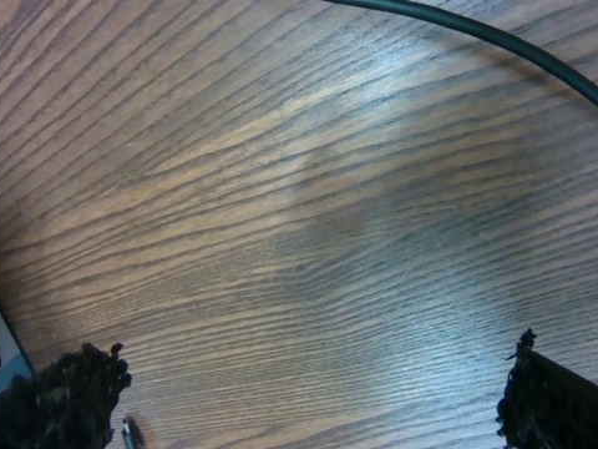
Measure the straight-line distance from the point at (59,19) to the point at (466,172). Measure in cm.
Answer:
Roughly 20.5 cm.
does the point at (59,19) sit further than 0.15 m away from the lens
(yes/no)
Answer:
Yes.
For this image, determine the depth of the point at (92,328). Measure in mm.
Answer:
Roughly 264 mm.
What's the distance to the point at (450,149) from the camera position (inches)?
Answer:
Roughly 6.4 in.
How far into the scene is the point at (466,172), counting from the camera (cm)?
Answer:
Roughly 16.4 cm.
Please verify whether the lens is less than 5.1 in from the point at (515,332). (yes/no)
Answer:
No.
